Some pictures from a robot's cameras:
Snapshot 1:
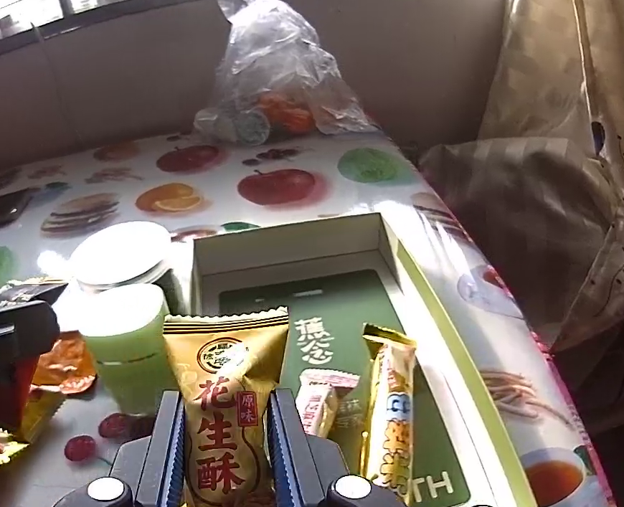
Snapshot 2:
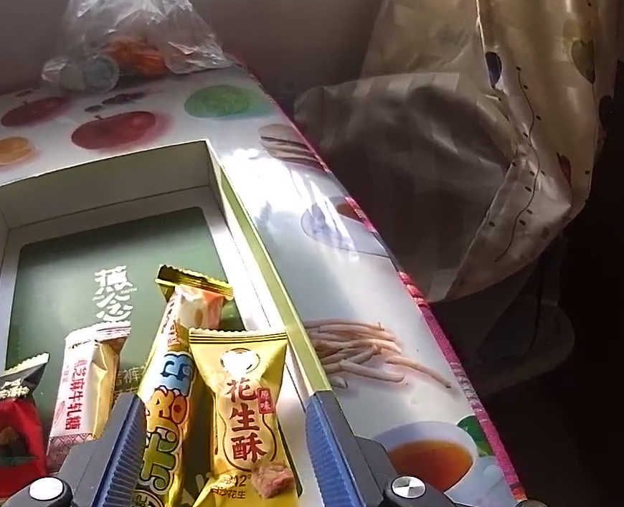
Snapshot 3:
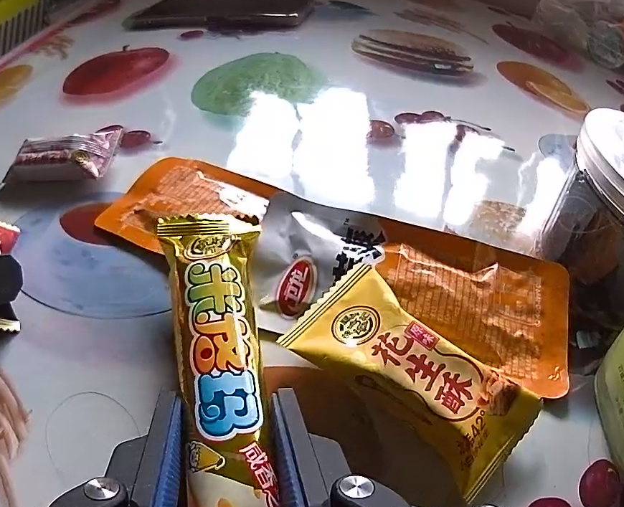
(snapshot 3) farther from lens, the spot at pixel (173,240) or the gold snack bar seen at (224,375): the spot at pixel (173,240)
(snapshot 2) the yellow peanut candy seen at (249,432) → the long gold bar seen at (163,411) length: 1.2 inches
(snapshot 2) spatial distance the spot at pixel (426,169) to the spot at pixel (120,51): 15.6 inches
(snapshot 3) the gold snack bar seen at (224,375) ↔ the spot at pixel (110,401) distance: 1.9 inches
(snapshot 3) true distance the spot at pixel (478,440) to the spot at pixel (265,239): 3.9 inches
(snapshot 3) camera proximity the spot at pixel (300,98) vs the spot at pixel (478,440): the spot at pixel (478,440)
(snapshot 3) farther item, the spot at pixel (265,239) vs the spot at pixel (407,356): the spot at pixel (265,239)
